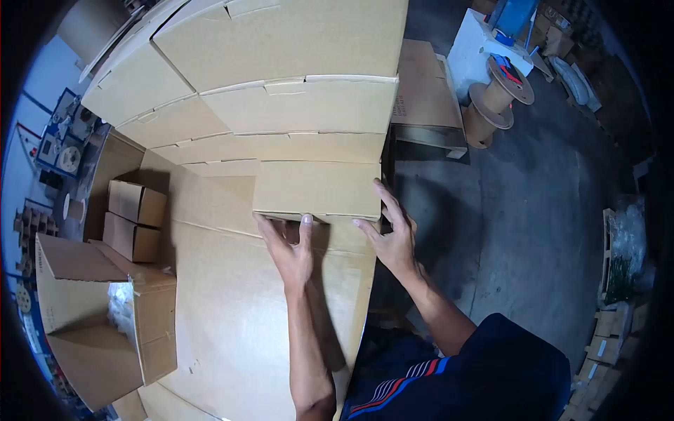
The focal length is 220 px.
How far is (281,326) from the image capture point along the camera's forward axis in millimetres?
405

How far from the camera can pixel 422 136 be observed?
1.070 m

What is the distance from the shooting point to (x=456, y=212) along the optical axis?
118.6cm

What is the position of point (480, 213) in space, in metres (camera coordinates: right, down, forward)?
(0.974, 0.016, 1.174)

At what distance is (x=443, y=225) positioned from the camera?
1191mm

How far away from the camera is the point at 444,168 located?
1248 millimetres

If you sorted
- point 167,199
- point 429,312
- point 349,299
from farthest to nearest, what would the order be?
point 167,199 → point 349,299 → point 429,312

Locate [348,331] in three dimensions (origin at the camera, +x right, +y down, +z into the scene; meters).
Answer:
(0.035, 0.246, 0.392)

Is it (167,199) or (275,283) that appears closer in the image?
(275,283)

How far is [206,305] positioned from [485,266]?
4.868ft

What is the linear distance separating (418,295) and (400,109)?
0.978 m

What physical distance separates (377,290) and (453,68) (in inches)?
69.35

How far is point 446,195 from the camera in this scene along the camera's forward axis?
1.216 m

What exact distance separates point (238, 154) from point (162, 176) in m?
0.365

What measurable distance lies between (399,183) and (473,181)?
21.34 inches

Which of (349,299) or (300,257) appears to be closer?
(300,257)

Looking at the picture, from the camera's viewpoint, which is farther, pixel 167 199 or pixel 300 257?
pixel 167 199

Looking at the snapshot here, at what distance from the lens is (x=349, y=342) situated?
0.387m

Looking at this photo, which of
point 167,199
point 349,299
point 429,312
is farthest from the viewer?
point 167,199

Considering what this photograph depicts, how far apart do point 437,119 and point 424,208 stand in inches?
20.65

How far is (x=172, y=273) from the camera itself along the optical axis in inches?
17.22

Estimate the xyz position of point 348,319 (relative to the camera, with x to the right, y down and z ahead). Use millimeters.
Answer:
(33, 218, 396)

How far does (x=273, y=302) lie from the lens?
0.414 meters
